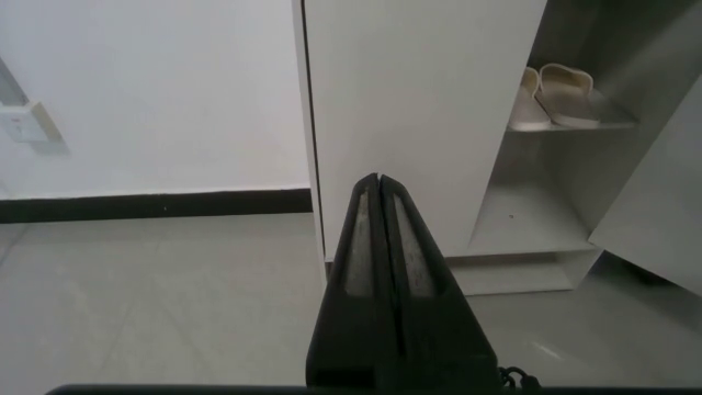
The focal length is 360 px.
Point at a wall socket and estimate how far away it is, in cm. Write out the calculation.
Pixel: (27, 125)
Opposite edges: (28, 103), (31, 142)
Apparent size = √((31 - 28)² + (142 - 103)²) = 39 px
Physical size ≈ 7.7 cm
Depth = focal length × physical size / apparent size = 360 × 7.7 / 39 = 71.1 cm
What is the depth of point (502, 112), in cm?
44.2
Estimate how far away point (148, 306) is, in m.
0.714
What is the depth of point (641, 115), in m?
0.536
